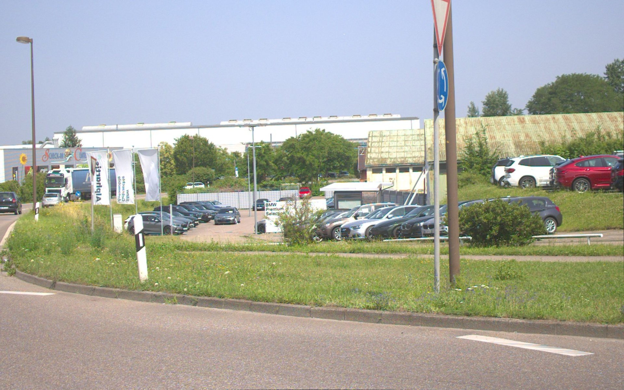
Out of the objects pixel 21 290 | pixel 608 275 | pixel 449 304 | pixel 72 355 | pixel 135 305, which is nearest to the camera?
pixel 72 355

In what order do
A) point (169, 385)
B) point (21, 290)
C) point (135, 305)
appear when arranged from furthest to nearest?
point (21, 290) > point (135, 305) > point (169, 385)

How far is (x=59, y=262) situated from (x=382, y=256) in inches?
361

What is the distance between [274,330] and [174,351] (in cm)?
148

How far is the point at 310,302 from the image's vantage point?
506 inches

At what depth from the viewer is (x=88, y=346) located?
35.4 ft

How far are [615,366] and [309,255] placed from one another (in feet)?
53.9

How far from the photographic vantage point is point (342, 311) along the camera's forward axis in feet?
40.3

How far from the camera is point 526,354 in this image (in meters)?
9.57

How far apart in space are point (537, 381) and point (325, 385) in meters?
1.59

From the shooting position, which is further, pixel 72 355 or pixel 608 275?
pixel 608 275

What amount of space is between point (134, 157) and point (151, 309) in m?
61.1

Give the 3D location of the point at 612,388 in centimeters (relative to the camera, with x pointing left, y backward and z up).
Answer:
(-216, -795, -140)

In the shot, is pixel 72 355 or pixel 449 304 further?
pixel 449 304

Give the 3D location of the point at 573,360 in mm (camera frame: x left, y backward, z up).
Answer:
(-2189, -9266, -1400)

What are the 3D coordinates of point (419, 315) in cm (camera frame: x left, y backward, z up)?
(-116, -1176, -131)

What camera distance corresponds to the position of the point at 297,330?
37.8ft

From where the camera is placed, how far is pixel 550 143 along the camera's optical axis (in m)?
64.3

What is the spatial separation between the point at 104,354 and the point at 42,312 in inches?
152

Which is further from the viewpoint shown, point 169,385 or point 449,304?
point 449,304

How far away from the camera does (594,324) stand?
10639 millimetres

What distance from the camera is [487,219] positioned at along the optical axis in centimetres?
2735

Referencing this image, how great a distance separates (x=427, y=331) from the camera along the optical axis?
11356 millimetres
